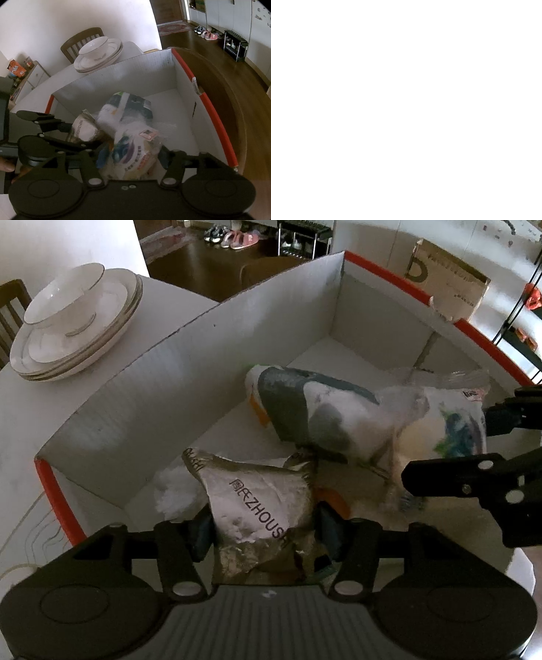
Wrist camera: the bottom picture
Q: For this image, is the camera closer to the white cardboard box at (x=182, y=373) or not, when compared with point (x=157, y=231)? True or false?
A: true
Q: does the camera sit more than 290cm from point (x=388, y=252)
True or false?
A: false
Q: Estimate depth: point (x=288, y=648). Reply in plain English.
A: From where the picture was taken, point (x=288, y=648) is about 4.1cm away.
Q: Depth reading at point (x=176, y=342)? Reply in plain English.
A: Point (x=176, y=342) has a depth from the camera of 14.6cm.
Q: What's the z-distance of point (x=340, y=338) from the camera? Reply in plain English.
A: The camera is separated from point (x=340, y=338) by 27.8cm.
